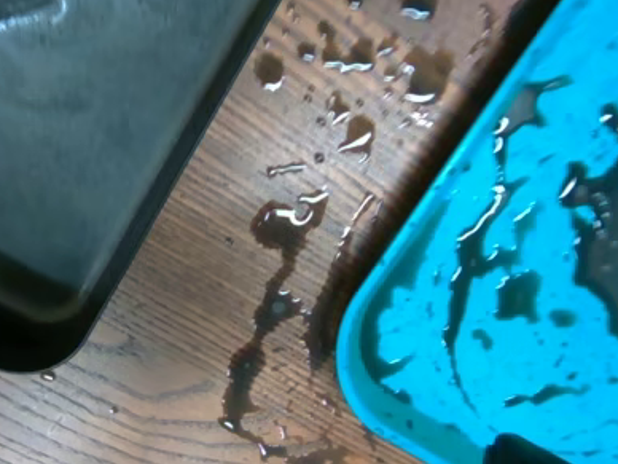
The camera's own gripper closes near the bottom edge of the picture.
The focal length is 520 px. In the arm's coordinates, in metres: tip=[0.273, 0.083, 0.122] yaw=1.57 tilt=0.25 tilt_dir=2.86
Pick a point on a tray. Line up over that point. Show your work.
Tray: at (583, 361)
Going straight down, the gripper lands at: (209, 290)
Gap right in the image ≈ 0.171 m
Gap up in the image ≈ -0.034 m
Image right, in the arm's axes = (cos(yaw), sin(yaw)) = (cos(1.57), sin(1.57)) = (0.001, 1.000)
Image up, in the arm's axes = (-sin(yaw), cos(yaw)) = (-1.000, 0.001)
Move = gap right × image right + gap up × image up = 0.171 × (0.001, 1.000) + (-0.034) × (-1.000, 0.001) = (0.034, 0.171) m
Goal = tip + move = (0.273, 0.083) + (0.034, 0.171) = (0.307, 0.254) m
Distance to move = √(0.034² + 0.171²) = 0.174 m
Lined up before moving (within 0.02 m)? 0.174 ≥ 0.02, so no
